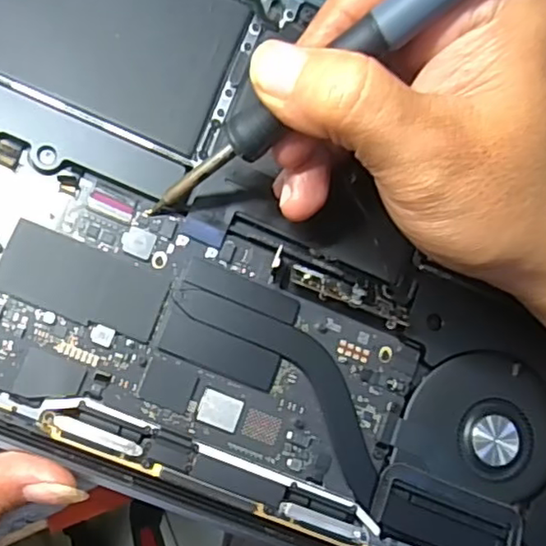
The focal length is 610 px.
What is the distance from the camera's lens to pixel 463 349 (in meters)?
0.25

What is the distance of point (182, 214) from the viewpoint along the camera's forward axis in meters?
0.23

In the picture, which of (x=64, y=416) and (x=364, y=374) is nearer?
(x=64, y=416)

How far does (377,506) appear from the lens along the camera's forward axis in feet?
0.75

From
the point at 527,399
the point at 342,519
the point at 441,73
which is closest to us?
the point at 441,73

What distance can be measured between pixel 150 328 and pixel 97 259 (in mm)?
32

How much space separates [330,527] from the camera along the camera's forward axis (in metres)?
0.22

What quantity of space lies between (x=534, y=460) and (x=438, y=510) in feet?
0.15

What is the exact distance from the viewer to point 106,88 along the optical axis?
0.755 feet

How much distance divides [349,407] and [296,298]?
4.6 centimetres

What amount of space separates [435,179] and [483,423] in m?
0.12

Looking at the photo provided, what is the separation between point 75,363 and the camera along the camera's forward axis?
21.0 cm

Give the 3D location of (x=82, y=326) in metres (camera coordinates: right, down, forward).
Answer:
(-0.069, 0.020, 0.212)

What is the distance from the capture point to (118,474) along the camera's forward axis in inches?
8.30

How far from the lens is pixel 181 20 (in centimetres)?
24.5

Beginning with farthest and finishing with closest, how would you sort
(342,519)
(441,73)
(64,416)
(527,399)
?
(527,399)
(342,519)
(64,416)
(441,73)

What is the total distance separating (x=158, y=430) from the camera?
0.701ft

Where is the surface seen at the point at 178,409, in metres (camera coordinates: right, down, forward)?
(-0.035, 0.050, 0.217)

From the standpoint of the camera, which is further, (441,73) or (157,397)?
(157,397)

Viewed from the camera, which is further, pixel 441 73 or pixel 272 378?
pixel 272 378

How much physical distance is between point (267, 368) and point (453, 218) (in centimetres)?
8.6

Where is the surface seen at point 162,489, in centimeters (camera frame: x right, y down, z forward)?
(-4.0, 7.9, 21.4)

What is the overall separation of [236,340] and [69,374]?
2.43 inches
